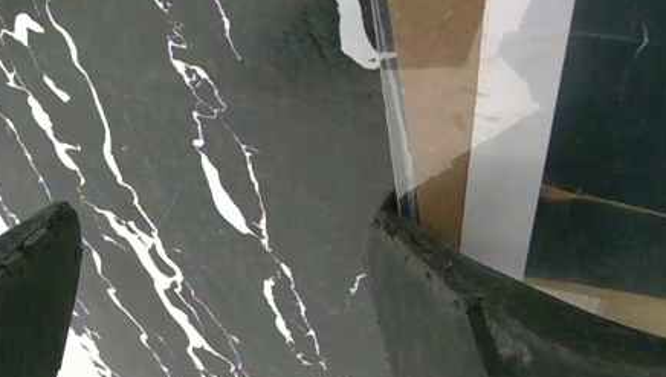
How far away does the surface at column 48, row 2 sit from the point where this was shot (inches)? Just the number. 6.6
The surface at column 307, row 252 — depth (inches)? Just the number. 6.9
Compare the depth of the surface at column 336, row 244 and the surface at column 57, row 223. Which is farther? surface at column 336, row 244
What distance is the surface at column 497, row 277 from the camera at (inches)? Just the number. 4.2
